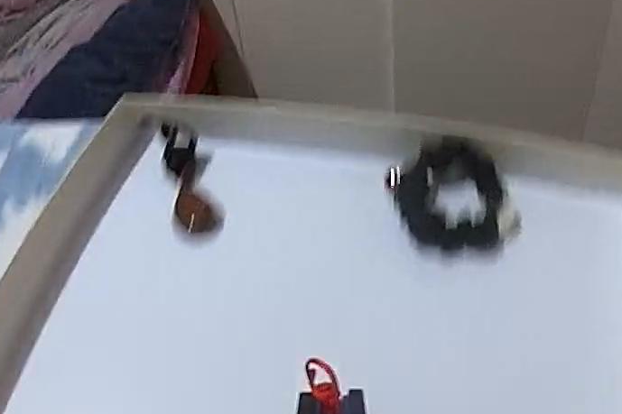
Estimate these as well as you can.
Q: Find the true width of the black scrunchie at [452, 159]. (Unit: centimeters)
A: 6.2 centimeters
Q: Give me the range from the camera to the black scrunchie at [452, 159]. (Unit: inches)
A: 11.8 inches
